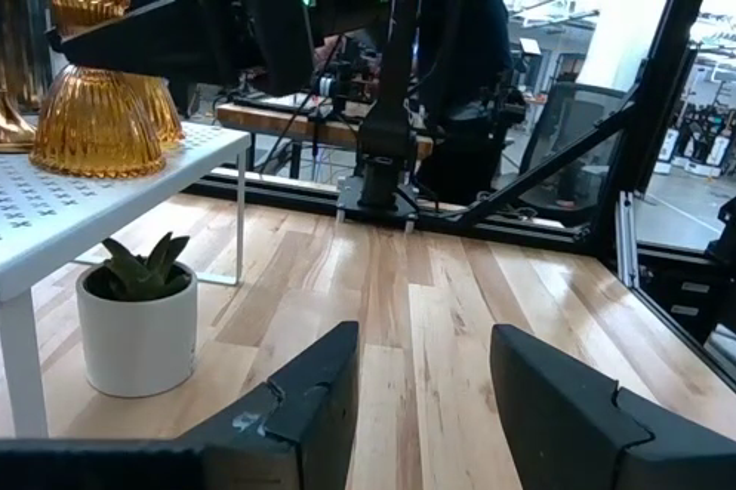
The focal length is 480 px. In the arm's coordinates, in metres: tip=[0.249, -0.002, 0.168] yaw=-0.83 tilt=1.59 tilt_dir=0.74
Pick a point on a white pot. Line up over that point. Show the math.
White pot: at (138, 333)
Spot straight below the gripper: below the picture
Offset right in the picture ≈ -0.159 m
Offset up in the picture ≈ 0.186 m
Picture right, in the arm's axes = (cos(yaw), sin(yaw)) = (cos(-0.83), sin(-0.83)) = (0.675, -0.738)
Picture up, in the arm's axes = (-sin(yaw), cos(yaw)) = (0.738, 0.675)
Move = offset right × picture right + offset up × picture up = -0.159 × (0.675, -0.738) + 0.186 × (0.738, 0.675) = (0.030, 0.243) m
New position = tip + move = (0.249, -0.002) + (0.030, 0.243) = (0.279, 0.241) m
Length of the move = √(0.030² + 0.243²) = 0.245 m
Lined up before moving (within 0.02 m)? 0.245 ≥ 0.02, so no
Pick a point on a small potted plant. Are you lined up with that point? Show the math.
Small potted plant: at (135, 289)
Spot straight below the gripper: below the picture
Offset right in the picture ≈ -0.170 m
Offset up in the picture ≈ 0.203 m
Picture right, in the arm's axes = (cos(yaw), sin(yaw)) = (cos(-0.83), sin(-0.83)) = (0.675, -0.738)
Picture up, in the arm's axes = (-sin(yaw), cos(yaw)) = (0.738, 0.675)
Move = offset right × picture right + offset up × picture up = -0.170 × (0.675, -0.738) + 0.203 × (0.738, 0.675) = (0.035, 0.262) m
New position = tip + move = (0.249, -0.002) + (0.035, 0.262) = (0.284, 0.260) m
Length of the move = √(0.035² + 0.262²) = 0.264 m
Lined up (within 0.02 m)? 0.264 ≥ 0.02, so no
